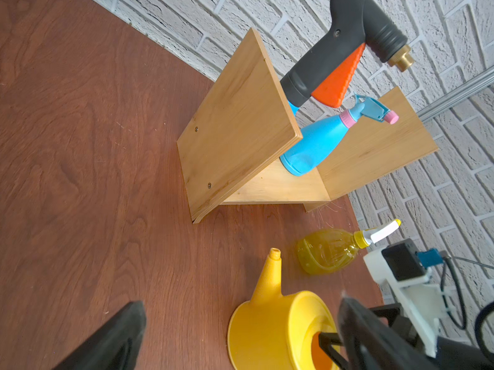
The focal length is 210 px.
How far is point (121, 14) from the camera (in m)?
0.45
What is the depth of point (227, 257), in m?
0.36
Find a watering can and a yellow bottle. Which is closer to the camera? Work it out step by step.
Watering can: pixel (276, 324), depth: about 24.7 cm
Yellow bottle: pixel (326, 250), depth: about 43.8 cm
Compare the depths: 24.7 < 43.8
Closer to the camera: watering can
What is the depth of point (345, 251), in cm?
42.1
